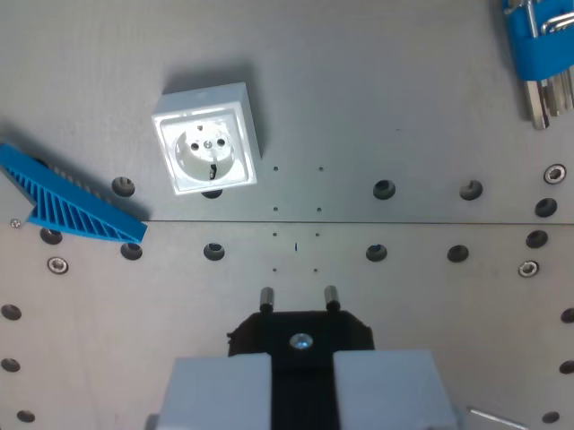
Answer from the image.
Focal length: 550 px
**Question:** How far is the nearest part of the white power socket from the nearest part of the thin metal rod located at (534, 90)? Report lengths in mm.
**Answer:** 195 mm

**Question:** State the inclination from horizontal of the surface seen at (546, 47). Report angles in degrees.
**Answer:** 9°

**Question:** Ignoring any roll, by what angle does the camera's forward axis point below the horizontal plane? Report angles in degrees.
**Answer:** 62°

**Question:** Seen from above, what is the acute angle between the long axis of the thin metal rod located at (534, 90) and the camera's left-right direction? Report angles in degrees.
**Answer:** 67°

